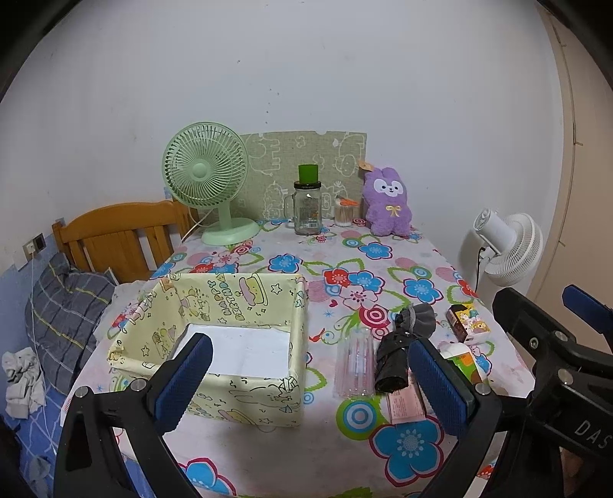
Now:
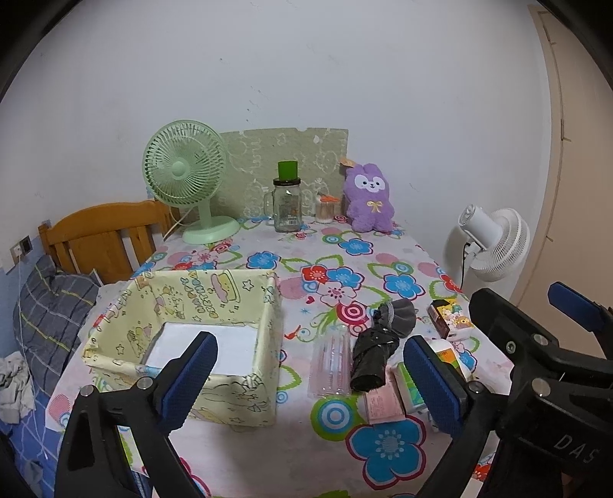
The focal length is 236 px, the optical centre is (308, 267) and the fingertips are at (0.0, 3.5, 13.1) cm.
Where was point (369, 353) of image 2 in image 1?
[393, 355]
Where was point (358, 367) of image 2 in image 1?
[382, 369]
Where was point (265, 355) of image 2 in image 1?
[299, 358]
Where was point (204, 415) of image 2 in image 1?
[232, 415]
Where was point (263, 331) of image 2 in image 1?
[297, 335]
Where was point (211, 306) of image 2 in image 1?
[238, 309]
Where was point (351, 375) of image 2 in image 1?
[375, 377]
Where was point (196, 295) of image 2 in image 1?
[223, 298]
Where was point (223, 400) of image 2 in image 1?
[256, 402]
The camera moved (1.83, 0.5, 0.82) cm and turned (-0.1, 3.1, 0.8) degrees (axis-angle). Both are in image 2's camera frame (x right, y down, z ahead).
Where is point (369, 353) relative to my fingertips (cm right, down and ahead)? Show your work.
Match in image 1: (393, 355)
Lens distortion: too large to triangulate
Estimated depth ≈ 23.9 cm
Right of the camera ≈ 6.6 cm
Down from the camera ≈ 9.3 cm
Offset = (right, down, depth) - fingertips = (6.6, 9.3, 23.9) - (0.0, 3.5, 13.1) = (6.6, 5.8, 10.8) cm
Would the fingertips close on that exact spot? no
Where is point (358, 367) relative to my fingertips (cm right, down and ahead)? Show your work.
Match in image 1: (382, 369)
Lens distortion: too large to triangulate
Estimated depth ≈ 23.6 cm
Right of the camera ≈ 5.3 cm
Down from the camera ≈ 10.8 cm
Offset = (right, down, depth) - fingertips = (5.3, 10.8, 23.6) - (0.0, 3.5, 13.1) = (5.3, 7.3, 10.5) cm
Would the fingertips close on that exact spot? no
